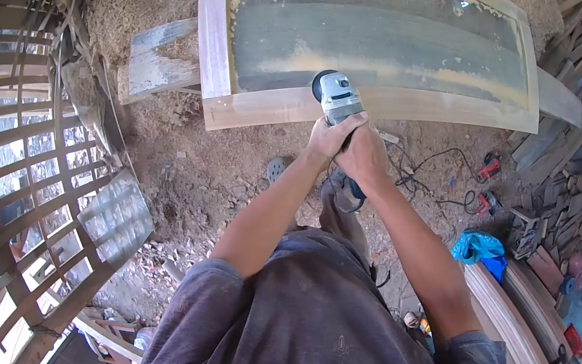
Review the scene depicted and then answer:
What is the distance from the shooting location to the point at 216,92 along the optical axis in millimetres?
495

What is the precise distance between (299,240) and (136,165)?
1095mm

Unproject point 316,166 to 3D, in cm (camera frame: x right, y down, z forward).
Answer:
(4.4, -2.8, 41.9)

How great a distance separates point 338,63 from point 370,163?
0.260 m

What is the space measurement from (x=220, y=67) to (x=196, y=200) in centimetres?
102.1

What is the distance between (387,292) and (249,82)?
172.1 centimetres

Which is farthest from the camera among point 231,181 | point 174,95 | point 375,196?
point 231,181

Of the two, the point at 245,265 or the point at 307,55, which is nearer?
the point at 245,265

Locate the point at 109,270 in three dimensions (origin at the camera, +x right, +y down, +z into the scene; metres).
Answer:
(-1.053, 0.486, 0.992)

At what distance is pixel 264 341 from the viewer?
0.660ft

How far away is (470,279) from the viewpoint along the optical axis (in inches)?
57.41

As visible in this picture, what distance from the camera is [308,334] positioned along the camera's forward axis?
8.66 inches

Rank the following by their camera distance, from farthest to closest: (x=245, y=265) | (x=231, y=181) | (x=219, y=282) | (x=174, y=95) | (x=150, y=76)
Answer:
1. (x=231, y=181)
2. (x=174, y=95)
3. (x=150, y=76)
4. (x=245, y=265)
5. (x=219, y=282)

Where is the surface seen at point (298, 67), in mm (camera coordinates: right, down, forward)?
(15, -257, 486)

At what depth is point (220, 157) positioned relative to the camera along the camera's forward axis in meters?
1.241

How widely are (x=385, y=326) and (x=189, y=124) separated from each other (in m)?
1.159

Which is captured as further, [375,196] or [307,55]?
[307,55]

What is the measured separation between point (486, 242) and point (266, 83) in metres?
1.774

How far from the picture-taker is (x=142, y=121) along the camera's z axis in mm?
935

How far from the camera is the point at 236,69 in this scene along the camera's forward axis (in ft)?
1.599

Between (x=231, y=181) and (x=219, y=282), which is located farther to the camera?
(x=231, y=181)

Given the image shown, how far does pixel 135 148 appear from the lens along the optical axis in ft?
3.436

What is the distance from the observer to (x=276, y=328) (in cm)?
22.3
